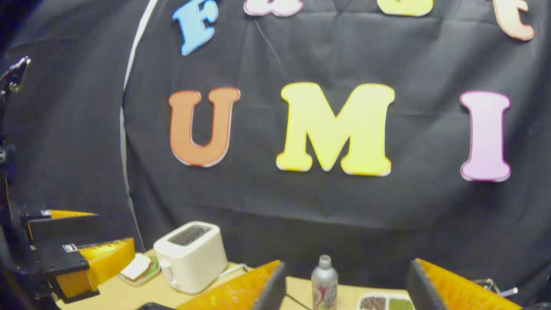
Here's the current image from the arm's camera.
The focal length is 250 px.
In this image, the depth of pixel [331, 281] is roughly 19.8 inches.
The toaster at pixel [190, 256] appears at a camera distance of 24.1 inches.
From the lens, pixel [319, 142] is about 28.4 inches away.
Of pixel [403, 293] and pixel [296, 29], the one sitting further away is pixel [296, 29].
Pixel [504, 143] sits 18.9 inches from the camera.
